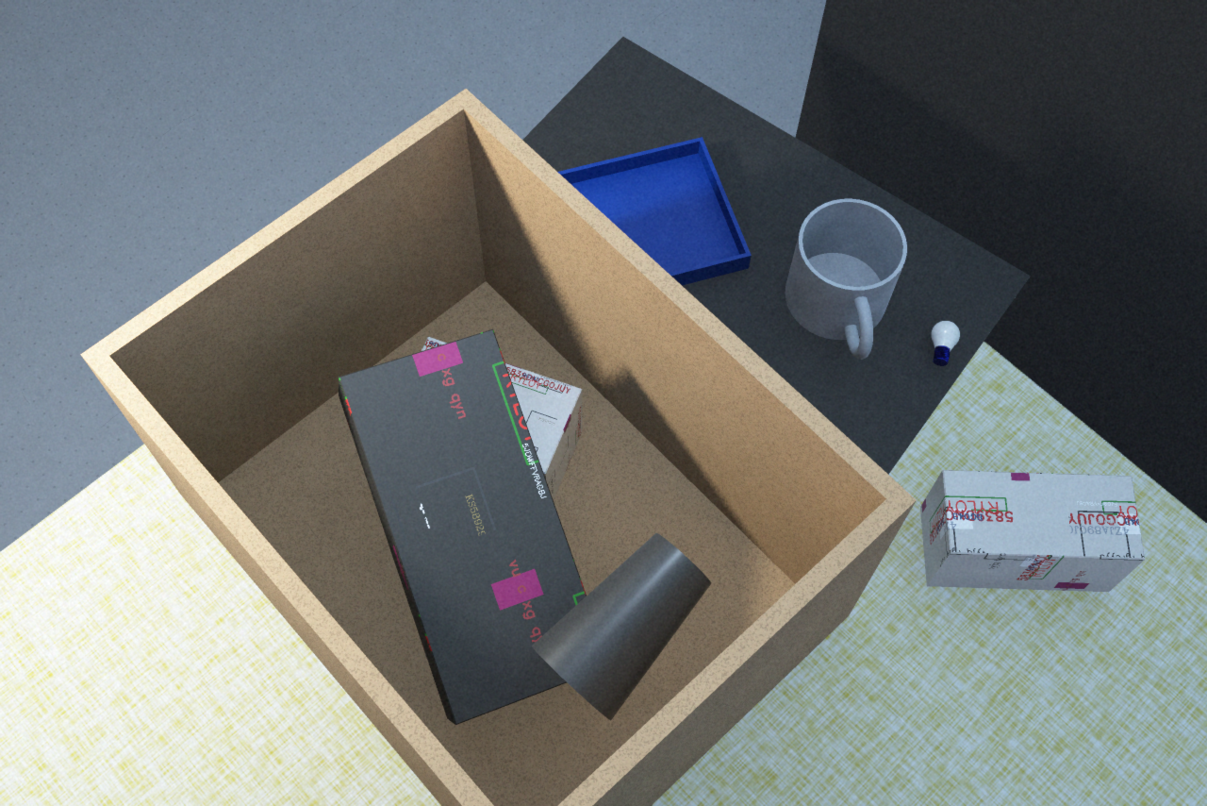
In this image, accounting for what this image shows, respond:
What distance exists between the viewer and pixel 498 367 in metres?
0.887

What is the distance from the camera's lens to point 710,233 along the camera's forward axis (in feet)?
3.608

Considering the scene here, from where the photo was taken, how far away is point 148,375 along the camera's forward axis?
839 mm

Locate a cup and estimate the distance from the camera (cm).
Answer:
(623, 624), 80.6 cm

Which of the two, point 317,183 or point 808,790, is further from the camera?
point 317,183

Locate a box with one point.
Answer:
(465, 518)

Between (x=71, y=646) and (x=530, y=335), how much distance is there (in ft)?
1.332

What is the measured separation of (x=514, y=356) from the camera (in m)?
1.047

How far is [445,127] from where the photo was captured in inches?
34.76

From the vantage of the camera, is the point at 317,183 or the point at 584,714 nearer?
the point at 584,714

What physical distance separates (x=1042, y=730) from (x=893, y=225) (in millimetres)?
385

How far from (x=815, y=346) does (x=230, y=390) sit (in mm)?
448

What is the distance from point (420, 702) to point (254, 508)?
0.195 metres

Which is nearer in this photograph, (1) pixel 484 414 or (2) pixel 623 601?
(2) pixel 623 601

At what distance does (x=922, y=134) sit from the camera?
141.1 cm

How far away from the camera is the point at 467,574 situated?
0.860 metres

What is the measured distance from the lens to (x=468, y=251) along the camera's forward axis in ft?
3.352

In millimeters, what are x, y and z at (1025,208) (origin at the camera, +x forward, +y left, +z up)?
(1362, -431, 199)

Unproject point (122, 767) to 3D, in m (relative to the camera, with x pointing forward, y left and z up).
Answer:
(0.907, 0.327, -0.248)
